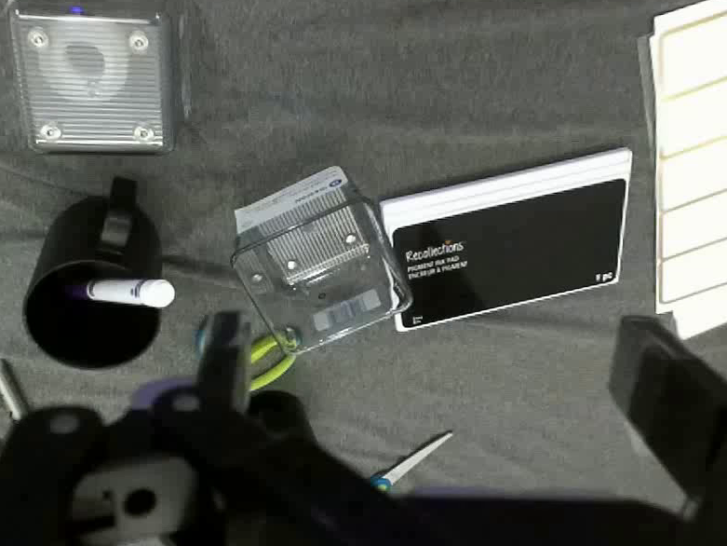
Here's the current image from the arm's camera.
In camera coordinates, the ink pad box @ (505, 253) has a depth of 56.3 centimetres.
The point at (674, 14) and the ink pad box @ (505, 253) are 20.6 centimetres apart.
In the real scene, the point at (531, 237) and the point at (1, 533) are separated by 51.3 centimetres, point to point.
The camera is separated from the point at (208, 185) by 49.7 centimetres.
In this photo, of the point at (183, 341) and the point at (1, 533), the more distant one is the point at (183, 341).
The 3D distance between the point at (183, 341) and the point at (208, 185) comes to 15.0 centimetres.
